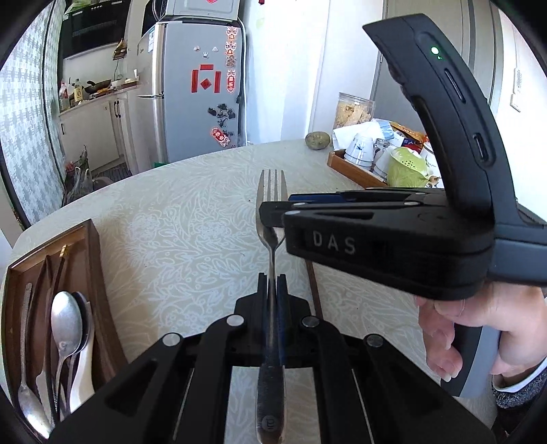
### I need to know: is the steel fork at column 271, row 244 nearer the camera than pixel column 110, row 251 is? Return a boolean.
true

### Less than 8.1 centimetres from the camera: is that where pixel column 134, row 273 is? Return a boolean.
false

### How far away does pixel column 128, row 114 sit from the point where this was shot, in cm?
81.7

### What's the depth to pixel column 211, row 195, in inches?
11.3

